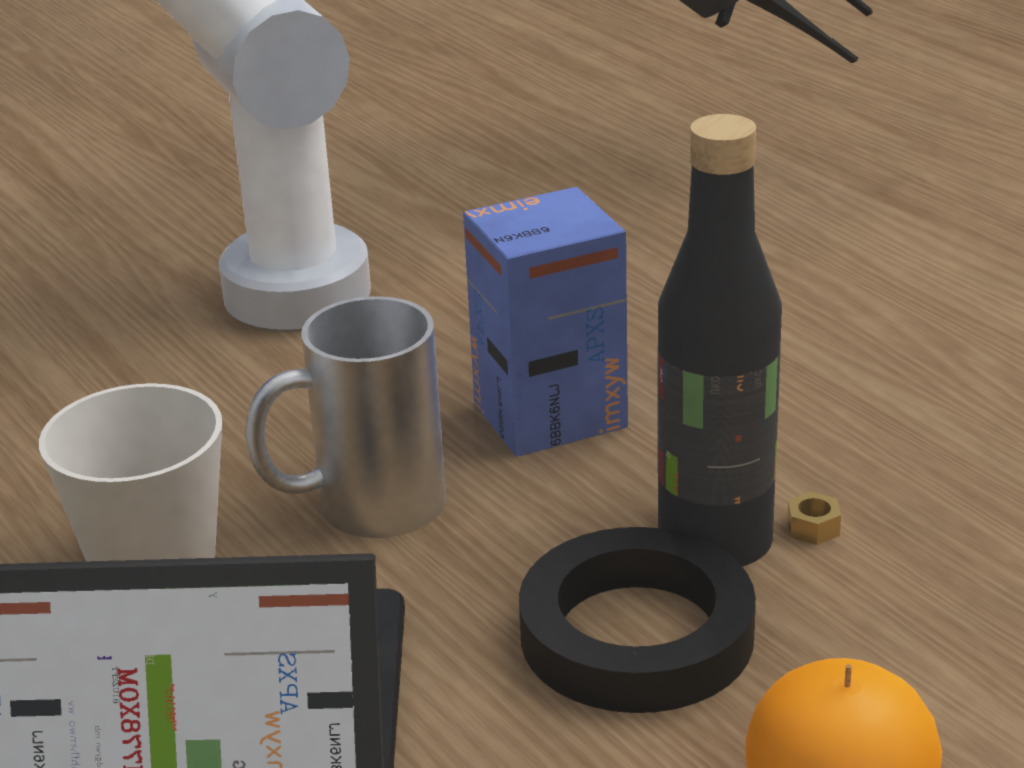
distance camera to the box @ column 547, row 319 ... 101.4 cm.
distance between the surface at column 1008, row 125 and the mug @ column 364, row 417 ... 67.7 cm.
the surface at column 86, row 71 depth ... 158.3 cm.
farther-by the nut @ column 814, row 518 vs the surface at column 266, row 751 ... 31.5 cm.
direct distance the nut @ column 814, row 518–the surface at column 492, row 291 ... 21.2 cm.
